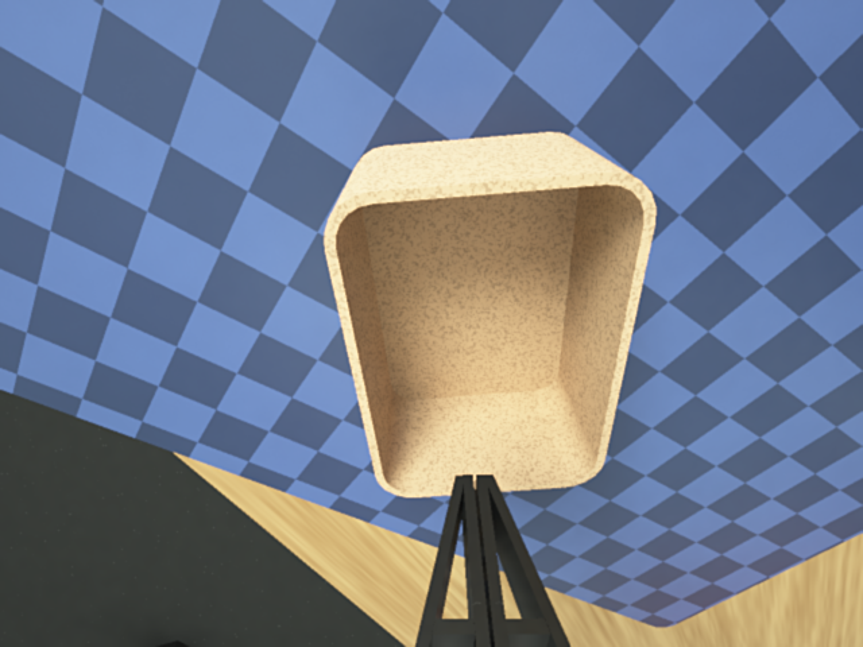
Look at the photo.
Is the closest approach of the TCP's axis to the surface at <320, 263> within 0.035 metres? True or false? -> False
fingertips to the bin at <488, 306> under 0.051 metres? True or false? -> False
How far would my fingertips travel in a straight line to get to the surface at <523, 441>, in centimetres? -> 8.4 centimetres
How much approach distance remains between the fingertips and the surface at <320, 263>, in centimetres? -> 9.1 centimetres
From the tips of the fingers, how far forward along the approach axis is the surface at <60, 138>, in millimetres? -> 89 millimetres
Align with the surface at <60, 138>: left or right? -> Left
